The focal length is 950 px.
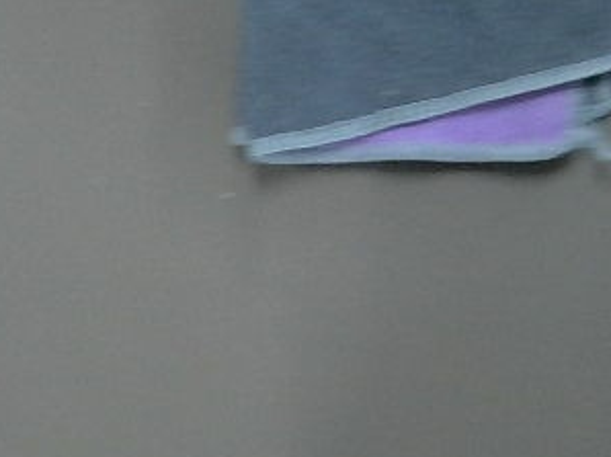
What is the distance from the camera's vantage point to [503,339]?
29.5 cm

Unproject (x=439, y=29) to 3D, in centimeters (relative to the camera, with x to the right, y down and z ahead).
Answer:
(4.4, -6.5, 30.7)

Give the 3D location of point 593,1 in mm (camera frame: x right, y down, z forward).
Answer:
(90, -71, 293)

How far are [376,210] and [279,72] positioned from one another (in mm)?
58

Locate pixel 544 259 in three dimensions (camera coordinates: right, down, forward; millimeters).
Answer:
(75, 10, 293)

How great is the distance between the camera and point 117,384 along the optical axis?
333 millimetres

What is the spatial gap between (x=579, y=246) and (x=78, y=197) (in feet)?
0.576

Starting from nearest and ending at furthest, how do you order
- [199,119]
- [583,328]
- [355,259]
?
1. [583,328]
2. [355,259]
3. [199,119]

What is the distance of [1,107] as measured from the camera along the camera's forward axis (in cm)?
35.8

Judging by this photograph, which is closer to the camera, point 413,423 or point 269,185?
point 413,423

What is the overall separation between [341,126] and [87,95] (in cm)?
9.8

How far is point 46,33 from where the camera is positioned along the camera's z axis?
13.93 inches

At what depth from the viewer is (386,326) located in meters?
0.307

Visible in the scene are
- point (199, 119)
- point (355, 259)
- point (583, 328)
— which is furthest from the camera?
point (199, 119)

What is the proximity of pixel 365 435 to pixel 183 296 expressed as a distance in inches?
3.11

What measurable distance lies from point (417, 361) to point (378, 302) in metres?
0.023

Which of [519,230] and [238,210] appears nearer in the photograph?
[519,230]

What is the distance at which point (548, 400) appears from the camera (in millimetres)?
290

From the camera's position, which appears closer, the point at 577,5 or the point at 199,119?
the point at 577,5

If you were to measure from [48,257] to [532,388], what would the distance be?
177mm

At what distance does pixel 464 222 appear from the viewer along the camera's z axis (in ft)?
0.989

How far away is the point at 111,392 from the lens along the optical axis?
0.334 meters

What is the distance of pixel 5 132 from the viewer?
1.168 ft
